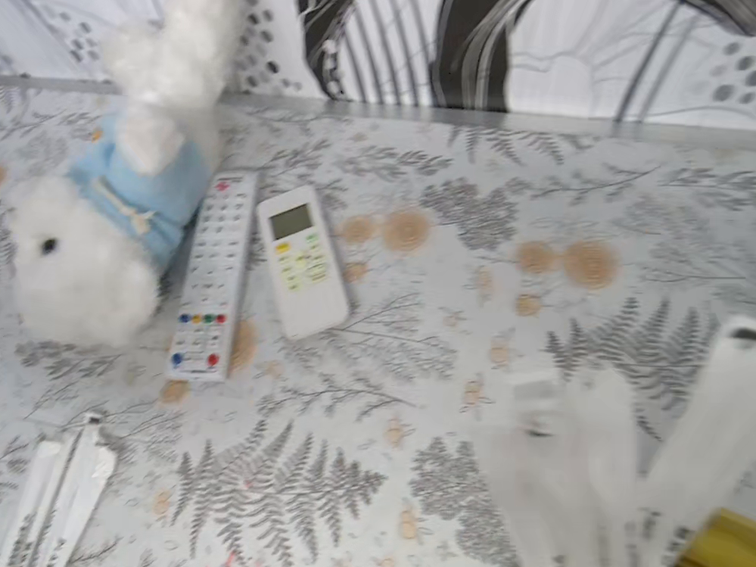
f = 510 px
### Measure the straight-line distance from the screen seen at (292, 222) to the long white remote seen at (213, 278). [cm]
7.9 cm

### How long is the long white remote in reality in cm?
17.9 cm

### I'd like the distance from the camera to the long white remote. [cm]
41.9 cm

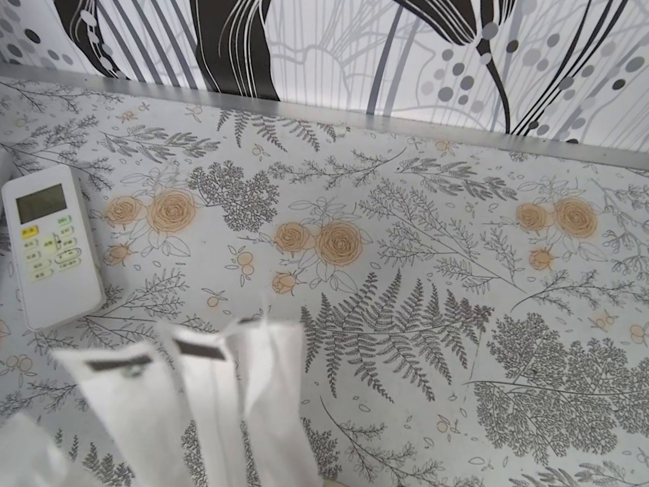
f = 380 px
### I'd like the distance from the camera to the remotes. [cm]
29.2 cm

